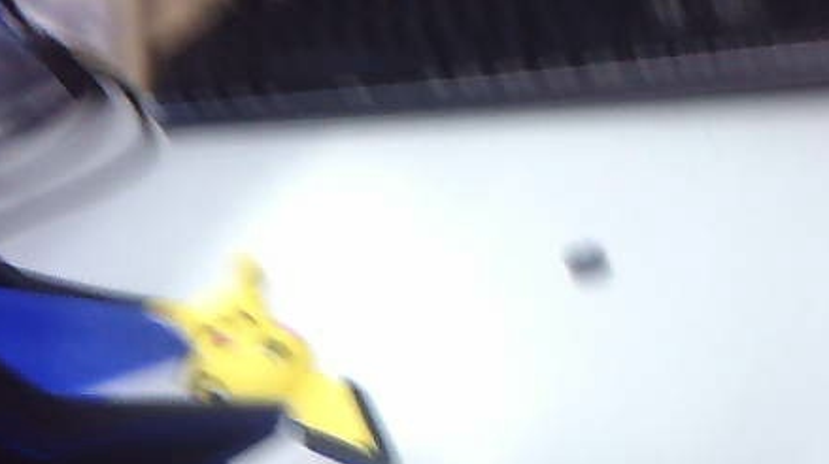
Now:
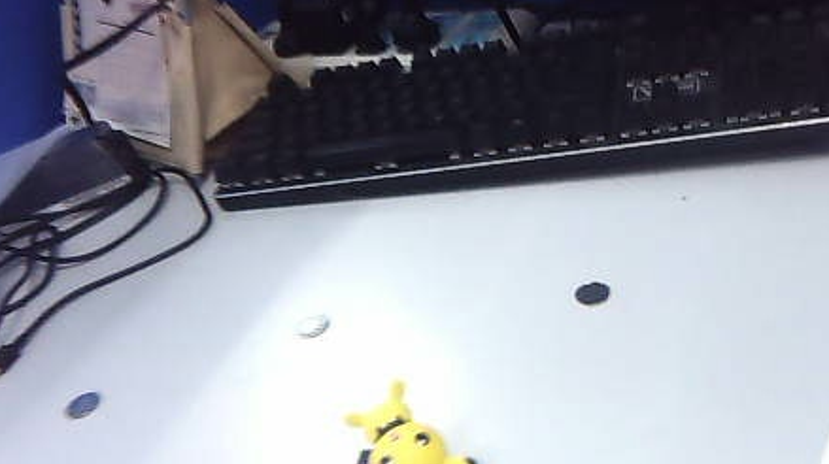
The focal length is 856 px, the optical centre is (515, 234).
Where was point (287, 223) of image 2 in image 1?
[236, 150]
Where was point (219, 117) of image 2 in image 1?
[165, 17]
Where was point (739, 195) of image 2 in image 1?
[781, 139]
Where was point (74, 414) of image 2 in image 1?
out of view
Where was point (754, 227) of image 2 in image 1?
[798, 183]
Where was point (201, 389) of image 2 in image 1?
hidden
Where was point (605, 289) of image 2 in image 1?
[600, 256]
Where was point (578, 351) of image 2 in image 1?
[562, 338]
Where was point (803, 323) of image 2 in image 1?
out of view
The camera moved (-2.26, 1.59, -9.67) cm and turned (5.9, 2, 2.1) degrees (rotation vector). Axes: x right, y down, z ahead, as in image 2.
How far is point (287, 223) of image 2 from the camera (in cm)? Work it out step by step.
Same point in image 1: (236, 150)
Lens distortion: small
Without the rotation = (236, 150) rotated by (-5.9, -2, -2.1) degrees = (202, 249)
Disparity in x = 202 - 287 = -85 px
Pixels from centre = 202 - 515 = -313 px
Depth = (focal length · move right - pixels from centre · move ahead) / disparity = (856 · (-2.26) - (-313) · (-9.67)) / (-85) = (-1934.56 - 3026.71) / (-85) = -4961.27 / (-85) = 58.4 cm
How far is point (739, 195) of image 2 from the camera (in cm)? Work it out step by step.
Same point in image 1: (781, 139)
Lens distortion: small
Without the rotation = (781, 139) rotated by (-5.9, -2, -2.1) degrees = (745, 219)
Disparity in y = 219 - 195 = 24 px
Pixels from centre = 219 - 234 = -15 px
Depth = (focal length · move down - pixels from centre · move ahead) / disparity = (856 · 1.59 - (-15) · (-9.67)) / 24 = (1361.04 - 145.05) / 24 = 1215.99 / 24 = 50.7 cm
